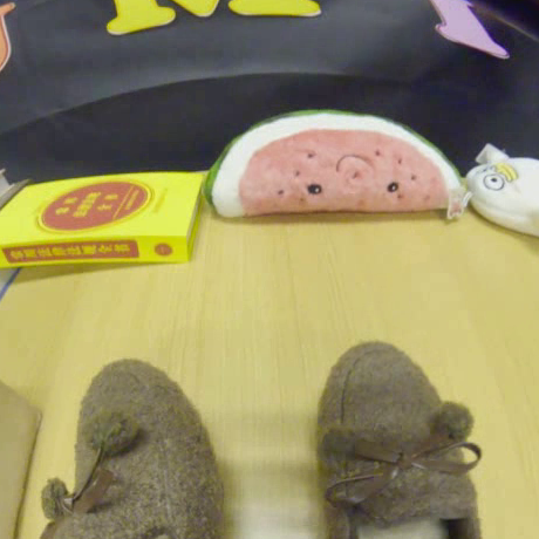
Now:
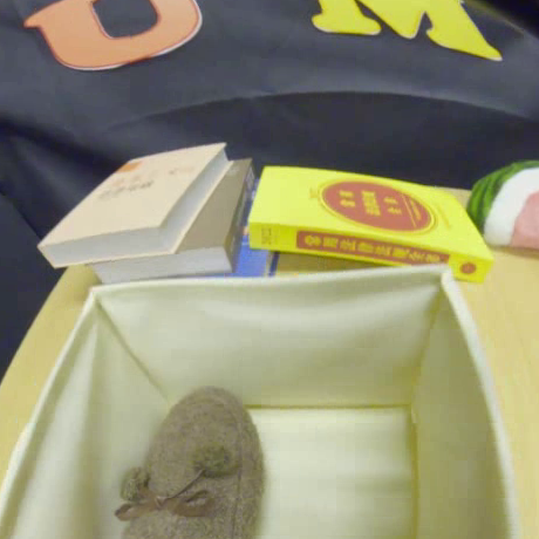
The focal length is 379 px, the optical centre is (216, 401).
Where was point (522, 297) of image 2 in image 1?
[239, 267]
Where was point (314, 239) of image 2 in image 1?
[17, 253]
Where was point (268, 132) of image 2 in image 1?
[68, 145]
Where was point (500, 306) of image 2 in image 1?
[197, 282]
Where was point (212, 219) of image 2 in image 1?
out of view
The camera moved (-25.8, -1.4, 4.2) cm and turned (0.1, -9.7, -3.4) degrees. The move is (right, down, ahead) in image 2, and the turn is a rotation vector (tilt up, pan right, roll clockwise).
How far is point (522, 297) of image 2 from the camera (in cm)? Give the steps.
Match in image 1: (239, 267)
Lens distortion: too large to triangulate
Estimated depth ~ 30.8 cm
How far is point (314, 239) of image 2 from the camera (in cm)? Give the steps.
Match in image 1: (17, 253)
Lens distortion: too large to triangulate
Estimated depth ~ 34.8 cm
